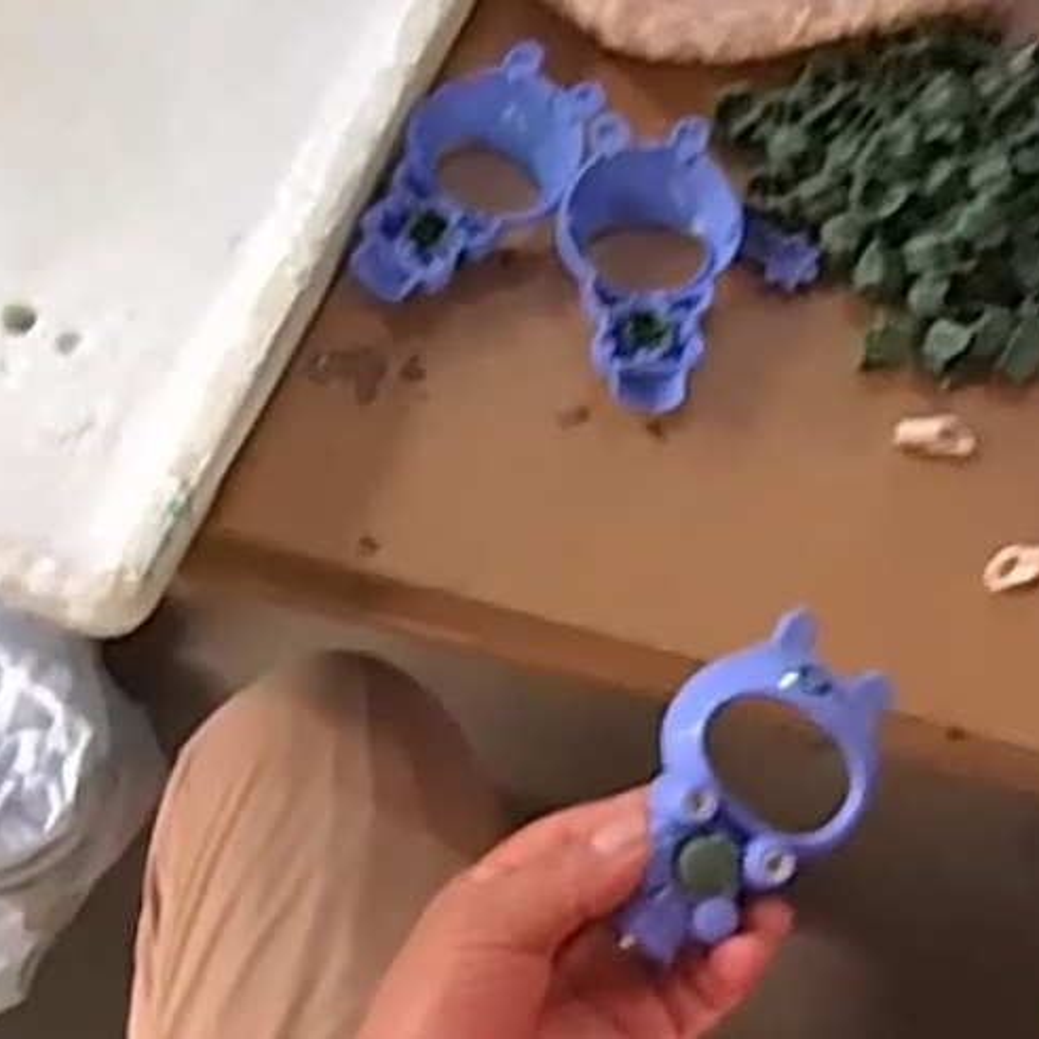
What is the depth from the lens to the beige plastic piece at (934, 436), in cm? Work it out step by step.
Edges: (891, 437), (976, 437)
Actual span parallel to the image plane: about 2.9 cm
Span in pixels = 976 - 891 = 85 px
Focal length: about 1410 px
Depth = focal length * actual span / span in pixels = 1410 * 2.9 / 85 = 48.1 cm
